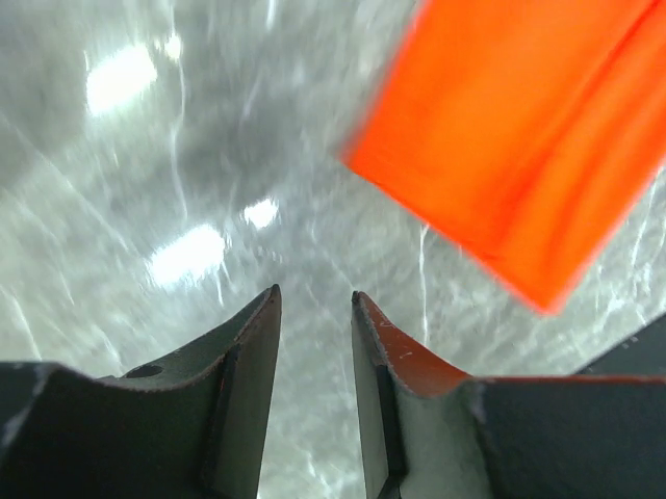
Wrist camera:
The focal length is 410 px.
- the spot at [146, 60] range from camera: 18.2 cm
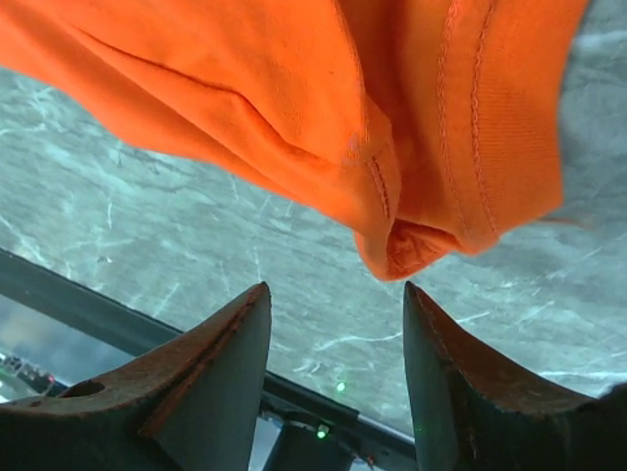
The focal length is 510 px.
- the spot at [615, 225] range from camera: 14.2 cm
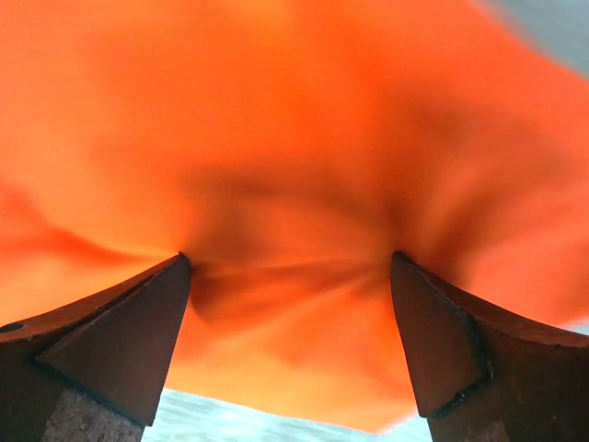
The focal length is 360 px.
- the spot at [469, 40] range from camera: 10.3 cm
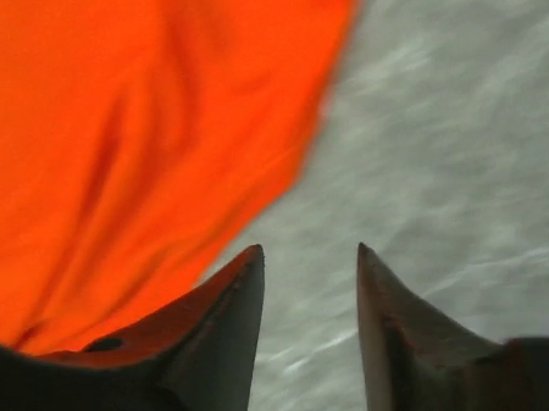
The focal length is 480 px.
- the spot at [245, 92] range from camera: 30.5 cm
